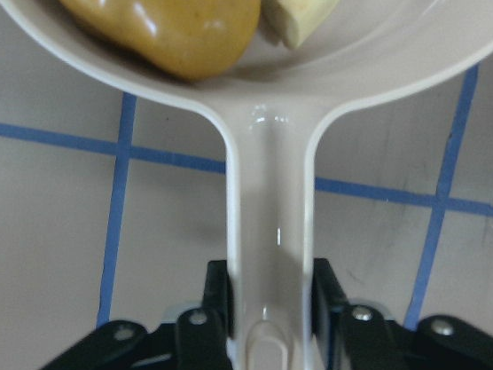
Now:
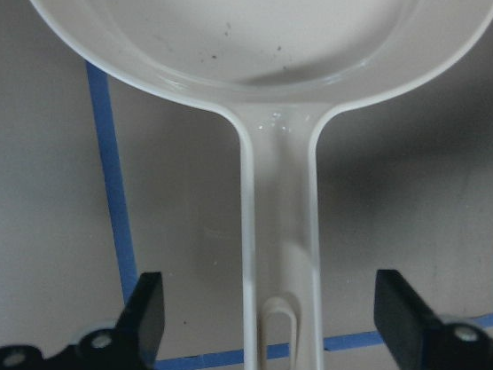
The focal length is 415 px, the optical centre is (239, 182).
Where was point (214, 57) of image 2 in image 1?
out of view
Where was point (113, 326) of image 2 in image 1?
on the gripper
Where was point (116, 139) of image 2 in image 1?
out of view
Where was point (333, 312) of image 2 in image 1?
hidden
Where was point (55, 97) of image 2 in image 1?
out of view
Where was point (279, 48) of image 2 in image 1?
out of view
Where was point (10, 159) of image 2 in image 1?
out of view
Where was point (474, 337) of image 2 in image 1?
on the gripper
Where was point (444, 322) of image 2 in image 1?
on the gripper
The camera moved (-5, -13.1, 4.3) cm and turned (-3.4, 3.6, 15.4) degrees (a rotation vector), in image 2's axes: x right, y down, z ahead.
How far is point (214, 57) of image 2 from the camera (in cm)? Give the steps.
In image 1: out of view, so can't triangulate
Depth ≈ 22.0 cm
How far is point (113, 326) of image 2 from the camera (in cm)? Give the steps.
In image 1: it moves with the camera, so can't triangulate
Depth ≈ 11.1 cm
